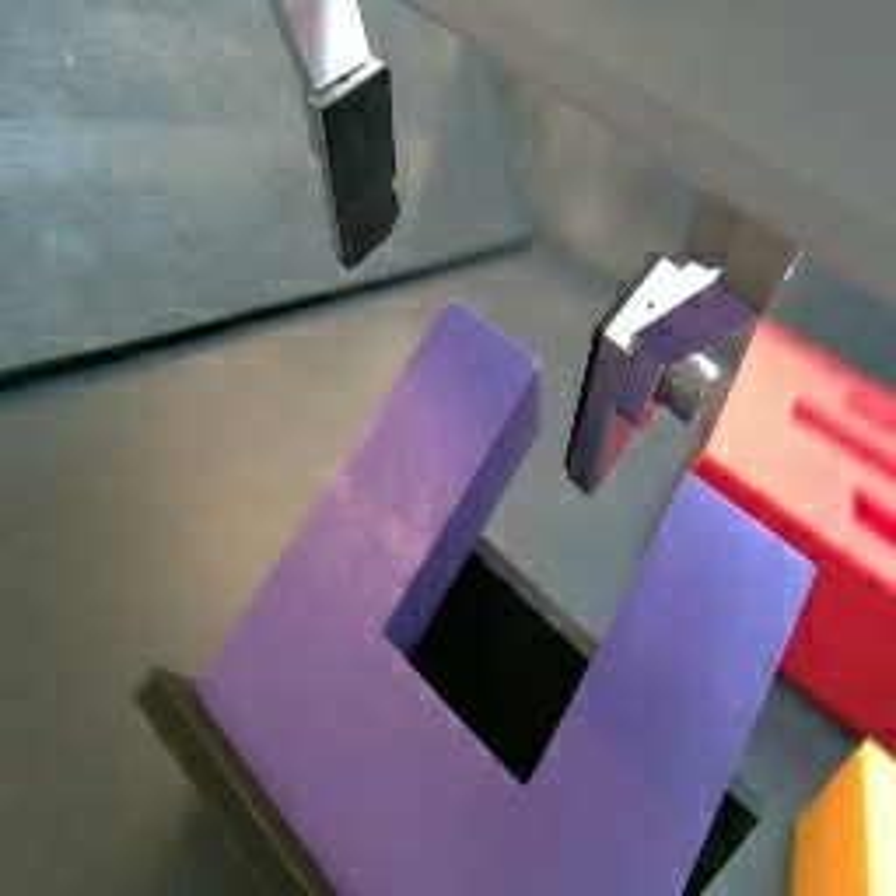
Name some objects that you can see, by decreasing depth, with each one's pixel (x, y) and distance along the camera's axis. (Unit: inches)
- red block: [803, 442], 11.0 in
- purple U-shaped block: [316, 691], 4.8 in

